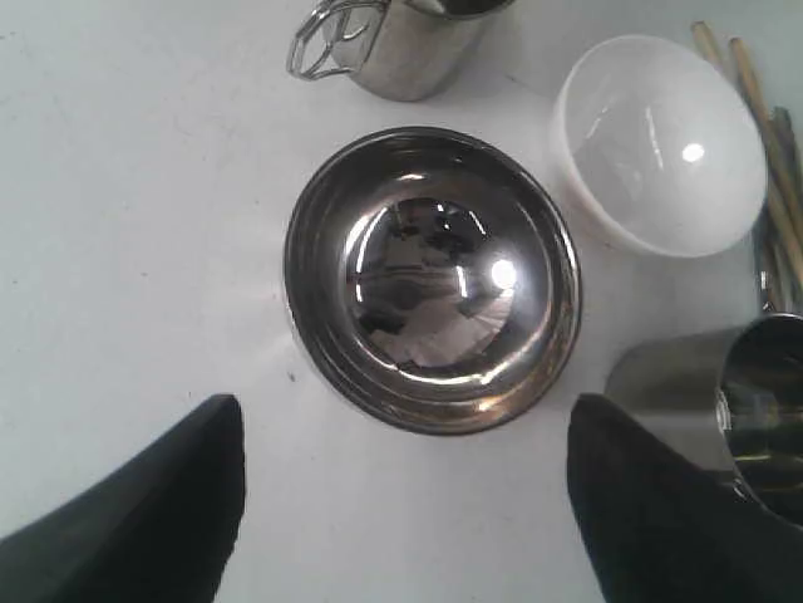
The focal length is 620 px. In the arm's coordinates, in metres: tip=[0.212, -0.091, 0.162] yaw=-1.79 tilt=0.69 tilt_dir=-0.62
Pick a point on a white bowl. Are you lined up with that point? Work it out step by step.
White bowl: pixel (656, 143)
Spot straight below the gripper: (288, 441)
Offset right in the picture ≈ 0.203 m
Offset up in the picture ≈ 0.168 m
Picture right, in the arm's axes = (cos(yaw), sin(yaw)) = (cos(-1.79), sin(-1.79)) = (-0.217, -0.976)
Picture up, in the arm's axes = (-sin(yaw), cos(yaw)) = (0.976, -0.217)
Move = offset right * picture right + offset up * picture up = 0.203 * (-0.217, -0.976) + 0.168 * (0.976, -0.217) = (0.120, -0.235) m
Goal = tip + move = (0.212, -0.091) + (0.120, -0.235) = (0.332, -0.326) m
Length of the move = sqrt(0.120^2 + (-0.235)^2) = 0.264 m
Lined up (within 0.02 m)? 0.264 >= 0.02, so no
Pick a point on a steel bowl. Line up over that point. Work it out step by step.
Steel bowl: pixel (433, 269)
Spot straight below the gripper: (288, 441)
Offset right in the picture ≈ 0.057 m
Offset up in the picture ≈ 0.074 m
Picture right, in the arm's axes = (cos(yaw), sin(yaw)) = (cos(-1.79), sin(-1.79)) = (-0.217, -0.976)
Picture up, in the arm's axes = (-sin(yaw), cos(yaw)) = (0.976, -0.217)
Move = offset right * picture right + offset up * picture up = 0.057 * (-0.217, -0.976) + 0.074 * (0.976, -0.217) = (0.060, -0.072) m
Goal = tip + move = (0.212, -0.091) + (0.060, -0.072) = (0.272, -0.163) m
Length of the move = sqrt(0.060^2 + (-0.072)^2) = 0.094 m
Lined up already (within 0.02 m)? 0.094 >= 0.02, so no
